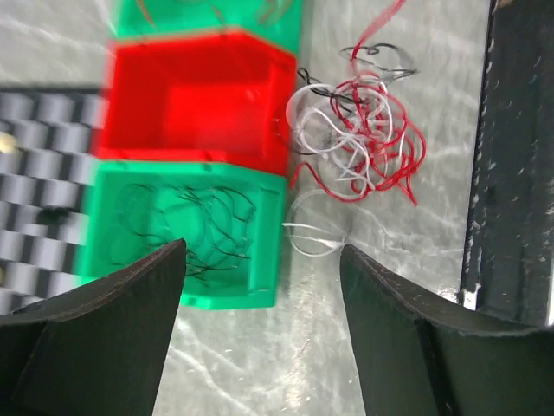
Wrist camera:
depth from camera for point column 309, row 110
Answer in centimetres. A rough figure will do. Depth: 35 cm.
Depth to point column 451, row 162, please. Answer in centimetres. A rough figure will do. Around 31 cm.
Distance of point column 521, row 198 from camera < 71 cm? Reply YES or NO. YES
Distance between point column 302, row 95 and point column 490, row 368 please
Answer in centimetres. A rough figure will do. Roughly 34 cm in a straight line.
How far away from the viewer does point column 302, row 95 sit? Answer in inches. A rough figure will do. That's 14 in.
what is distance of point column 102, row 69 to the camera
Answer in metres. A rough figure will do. Point column 102, row 69 sits about 0.44 m away.
